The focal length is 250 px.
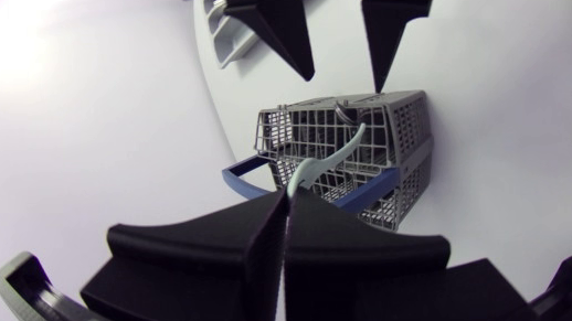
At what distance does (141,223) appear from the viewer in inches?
24.04

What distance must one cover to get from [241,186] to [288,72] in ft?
0.923

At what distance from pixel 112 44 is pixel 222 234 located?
0.912 metres

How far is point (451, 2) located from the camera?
0.682 ft

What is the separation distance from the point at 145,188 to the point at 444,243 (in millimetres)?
744

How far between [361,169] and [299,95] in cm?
26.0

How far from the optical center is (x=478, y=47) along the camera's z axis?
0.207 meters

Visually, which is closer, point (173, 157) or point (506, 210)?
point (506, 210)

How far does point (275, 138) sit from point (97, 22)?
828mm

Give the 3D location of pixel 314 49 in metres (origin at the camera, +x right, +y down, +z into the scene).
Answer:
(0.048, -0.194, 0.404)

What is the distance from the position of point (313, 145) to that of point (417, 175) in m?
0.138

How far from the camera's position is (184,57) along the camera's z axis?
0.783 metres

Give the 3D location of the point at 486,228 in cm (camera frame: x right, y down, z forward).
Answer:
(28.5, 11.2, 26.8)

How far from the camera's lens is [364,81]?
0.352 meters

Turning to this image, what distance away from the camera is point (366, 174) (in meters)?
0.254

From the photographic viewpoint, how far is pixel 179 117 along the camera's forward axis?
73.8 cm

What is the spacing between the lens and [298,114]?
12.48 inches

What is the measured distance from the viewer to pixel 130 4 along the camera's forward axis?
0.680 meters

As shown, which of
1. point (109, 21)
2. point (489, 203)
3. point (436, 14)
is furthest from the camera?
point (109, 21)

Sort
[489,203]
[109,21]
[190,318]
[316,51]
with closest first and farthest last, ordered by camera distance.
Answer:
[190,318], [489,203], [316,51], [109,21]

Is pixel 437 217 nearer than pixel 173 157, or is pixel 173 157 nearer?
pixel 437 217

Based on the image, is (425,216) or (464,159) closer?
(464,159)

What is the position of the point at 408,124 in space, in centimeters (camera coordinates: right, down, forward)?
(13.2, -3.7, 24.6)
